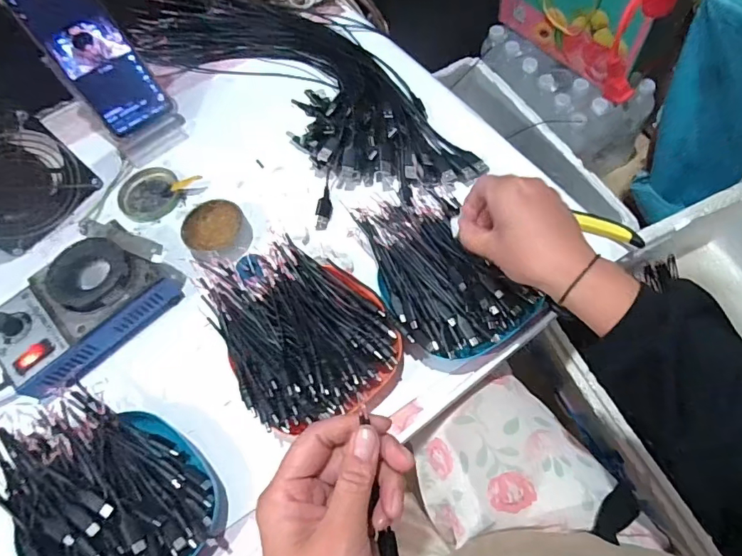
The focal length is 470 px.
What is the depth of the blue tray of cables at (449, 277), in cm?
44.9
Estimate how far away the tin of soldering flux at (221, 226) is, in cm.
49.7
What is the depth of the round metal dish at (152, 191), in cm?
54.1
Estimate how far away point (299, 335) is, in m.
0.401
